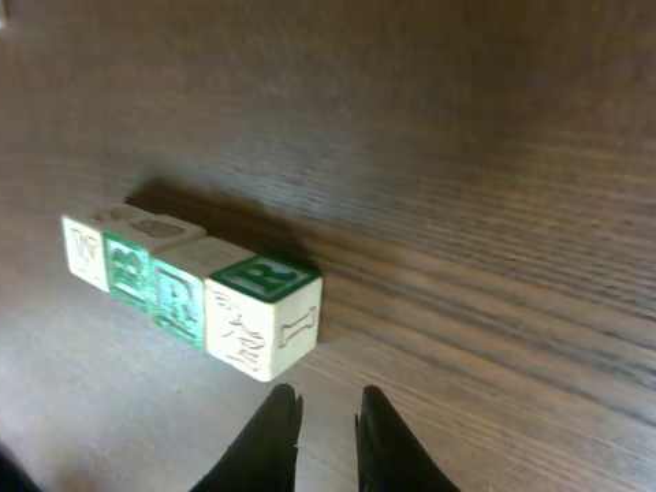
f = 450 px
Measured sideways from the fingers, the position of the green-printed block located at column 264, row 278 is 2.1cm left.
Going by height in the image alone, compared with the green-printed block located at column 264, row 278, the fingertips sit lower.
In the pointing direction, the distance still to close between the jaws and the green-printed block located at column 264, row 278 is 6.2cm.
